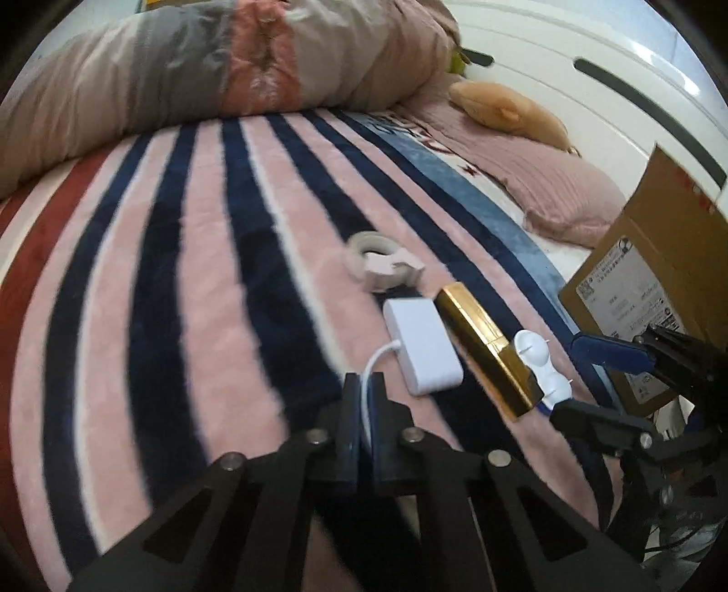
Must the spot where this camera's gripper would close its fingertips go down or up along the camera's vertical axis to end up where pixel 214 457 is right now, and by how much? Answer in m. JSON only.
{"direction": "down", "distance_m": 0.023}

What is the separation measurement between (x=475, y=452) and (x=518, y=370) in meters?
0.050

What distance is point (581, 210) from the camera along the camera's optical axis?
0.261 m

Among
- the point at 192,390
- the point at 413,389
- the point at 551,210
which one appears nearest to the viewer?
the point at 192,390

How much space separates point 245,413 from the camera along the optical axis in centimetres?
10.1

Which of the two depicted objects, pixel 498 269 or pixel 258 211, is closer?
pixel 258 211

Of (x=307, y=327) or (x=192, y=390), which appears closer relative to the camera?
(x=192, y=390)

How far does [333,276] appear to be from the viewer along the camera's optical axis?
161 millimetres

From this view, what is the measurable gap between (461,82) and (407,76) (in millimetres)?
107

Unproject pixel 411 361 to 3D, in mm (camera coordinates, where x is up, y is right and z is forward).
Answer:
(-25, 23, 128)

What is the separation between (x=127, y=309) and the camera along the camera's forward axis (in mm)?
110

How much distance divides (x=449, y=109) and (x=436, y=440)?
1.901ft

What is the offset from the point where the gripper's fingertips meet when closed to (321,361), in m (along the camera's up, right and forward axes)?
(0.010, -0.019, -0.004)

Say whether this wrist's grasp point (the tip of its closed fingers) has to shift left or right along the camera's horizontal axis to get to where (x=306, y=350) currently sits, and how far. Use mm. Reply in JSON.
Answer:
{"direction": "left", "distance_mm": 26}

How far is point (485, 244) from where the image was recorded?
0.231 meters

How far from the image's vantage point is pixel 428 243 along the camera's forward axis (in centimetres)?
20.9

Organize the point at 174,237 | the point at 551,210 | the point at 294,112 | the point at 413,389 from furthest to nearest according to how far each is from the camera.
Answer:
the point at 294,112
the point at 551,210
the point at 174,237
the point at 413,389

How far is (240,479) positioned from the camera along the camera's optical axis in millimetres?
57

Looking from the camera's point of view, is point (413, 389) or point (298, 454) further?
point (413, 389)

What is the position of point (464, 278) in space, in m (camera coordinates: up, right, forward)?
(0.022, 0.073, 0.192)

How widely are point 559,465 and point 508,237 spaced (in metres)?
0.218

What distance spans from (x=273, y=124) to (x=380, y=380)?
401mm

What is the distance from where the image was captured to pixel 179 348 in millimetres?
109

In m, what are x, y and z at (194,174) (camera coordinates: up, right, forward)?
(0.127, -0.160, 0.207)

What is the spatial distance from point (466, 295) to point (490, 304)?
36 mm

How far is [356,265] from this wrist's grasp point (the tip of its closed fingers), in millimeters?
67

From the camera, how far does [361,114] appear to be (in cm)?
45.4
